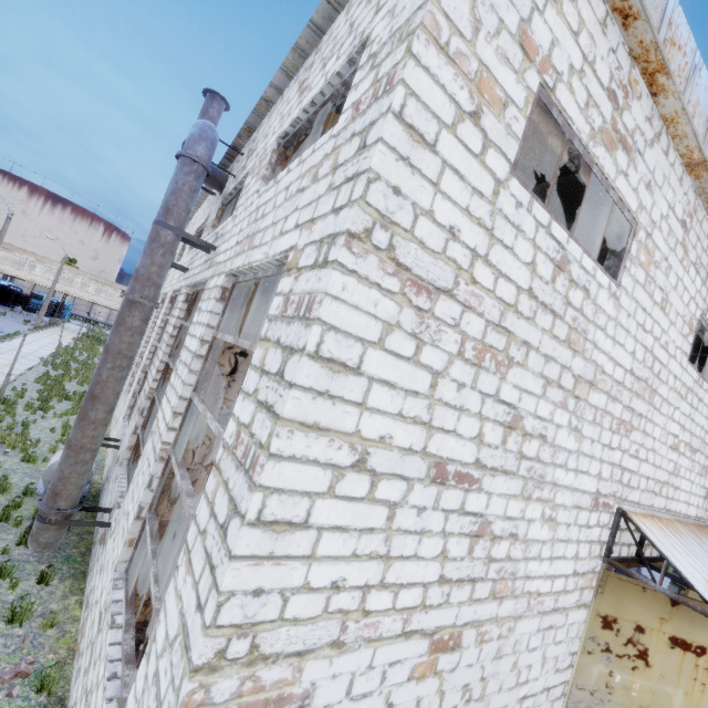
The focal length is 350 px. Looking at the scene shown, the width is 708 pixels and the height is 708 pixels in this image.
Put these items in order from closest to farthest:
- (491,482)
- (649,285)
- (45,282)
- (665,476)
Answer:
(491,482), (649,285), (665,476), (45,282)

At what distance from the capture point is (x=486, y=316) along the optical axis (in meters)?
3.64

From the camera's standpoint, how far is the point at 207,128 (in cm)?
768

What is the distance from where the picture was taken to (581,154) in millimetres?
4258

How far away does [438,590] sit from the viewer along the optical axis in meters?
3.76

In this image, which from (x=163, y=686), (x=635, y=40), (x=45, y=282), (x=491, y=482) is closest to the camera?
(x=163, y=686)

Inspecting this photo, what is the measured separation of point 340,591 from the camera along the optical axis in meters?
3.05

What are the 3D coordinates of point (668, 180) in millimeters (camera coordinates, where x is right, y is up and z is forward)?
(4966, 2732, 5586)

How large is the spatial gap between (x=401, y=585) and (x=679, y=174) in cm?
749

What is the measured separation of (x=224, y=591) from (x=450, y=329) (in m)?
2.80

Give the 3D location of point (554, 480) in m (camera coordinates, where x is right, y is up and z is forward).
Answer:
(2.72, -1.71, 4.79)

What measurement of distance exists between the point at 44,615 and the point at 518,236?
32.8 feet

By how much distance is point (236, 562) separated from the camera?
2518 millimetres

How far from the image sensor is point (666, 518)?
280 inches

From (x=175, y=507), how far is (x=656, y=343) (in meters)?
9.09

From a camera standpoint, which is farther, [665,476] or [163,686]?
[665,476]

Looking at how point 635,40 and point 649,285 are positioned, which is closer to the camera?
point 635,40

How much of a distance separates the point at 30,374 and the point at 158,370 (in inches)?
719

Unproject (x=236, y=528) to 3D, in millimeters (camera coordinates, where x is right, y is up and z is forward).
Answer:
(-862, -1275, 2590)

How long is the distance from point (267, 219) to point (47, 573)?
8.39 meters

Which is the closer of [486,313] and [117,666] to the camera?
[486,313]

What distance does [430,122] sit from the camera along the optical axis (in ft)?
9.75

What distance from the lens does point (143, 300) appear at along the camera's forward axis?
23.7 feet
